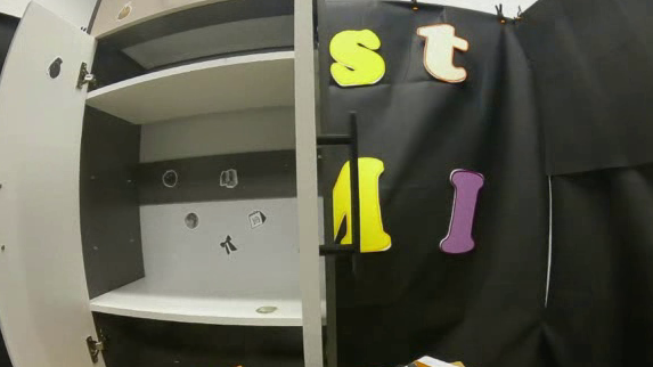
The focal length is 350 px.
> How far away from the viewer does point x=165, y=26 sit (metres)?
0.573 m.
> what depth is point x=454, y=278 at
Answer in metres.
0.961 m.
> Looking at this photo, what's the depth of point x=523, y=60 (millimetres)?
1044 mm.
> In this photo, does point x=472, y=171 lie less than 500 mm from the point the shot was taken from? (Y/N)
N.
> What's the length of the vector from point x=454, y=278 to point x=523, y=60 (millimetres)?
957 mm.
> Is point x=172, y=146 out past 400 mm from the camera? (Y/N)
Y.
